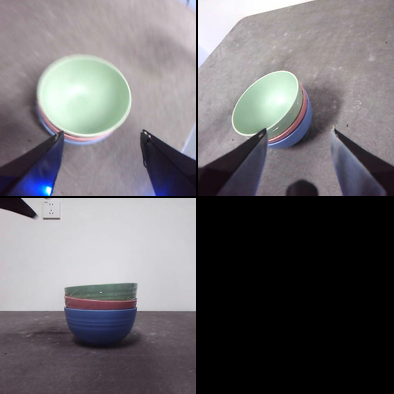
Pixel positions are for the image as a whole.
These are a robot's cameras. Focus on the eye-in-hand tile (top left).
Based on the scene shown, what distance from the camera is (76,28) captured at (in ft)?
1.80

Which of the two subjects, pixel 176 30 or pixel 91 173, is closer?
pixel 91 173

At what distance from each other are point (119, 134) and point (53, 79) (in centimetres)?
18.3

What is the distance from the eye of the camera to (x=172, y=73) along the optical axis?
0.55 metres

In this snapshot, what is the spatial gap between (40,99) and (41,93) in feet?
0.04

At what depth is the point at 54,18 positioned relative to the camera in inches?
21.72

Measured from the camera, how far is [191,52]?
0.62 m

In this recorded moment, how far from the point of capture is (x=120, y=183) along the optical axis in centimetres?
35.5

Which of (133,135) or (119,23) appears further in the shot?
(119,23)

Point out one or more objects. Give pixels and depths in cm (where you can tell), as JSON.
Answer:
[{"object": "red bowl", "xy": [78, 139]}, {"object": "green bowl", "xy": [84, 94], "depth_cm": 39.7}]

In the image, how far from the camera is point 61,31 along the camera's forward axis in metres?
0.53

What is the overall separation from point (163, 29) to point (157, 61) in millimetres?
167

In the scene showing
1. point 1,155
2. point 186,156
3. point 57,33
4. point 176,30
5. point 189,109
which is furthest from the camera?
point 176,30

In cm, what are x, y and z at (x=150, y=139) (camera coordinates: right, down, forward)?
(2.7, 2.1, 9.6)

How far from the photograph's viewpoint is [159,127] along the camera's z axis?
439mm

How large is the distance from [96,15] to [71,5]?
0.270 feet

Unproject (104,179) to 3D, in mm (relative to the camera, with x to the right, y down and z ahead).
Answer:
(11, 152, 354)

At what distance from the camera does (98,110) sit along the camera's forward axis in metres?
0.37
